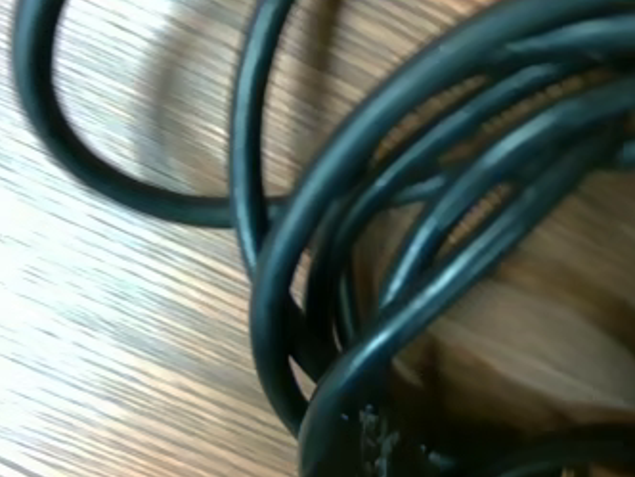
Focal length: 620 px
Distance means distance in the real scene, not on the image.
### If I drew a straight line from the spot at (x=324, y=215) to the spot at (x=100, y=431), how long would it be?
8 centimeters

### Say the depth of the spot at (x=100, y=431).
14 centimeters

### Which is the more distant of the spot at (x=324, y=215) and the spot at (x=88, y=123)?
the spot at (x=88, y=123)

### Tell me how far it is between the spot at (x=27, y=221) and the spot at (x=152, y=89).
4 centimeters

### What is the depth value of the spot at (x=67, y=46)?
11 centimeters

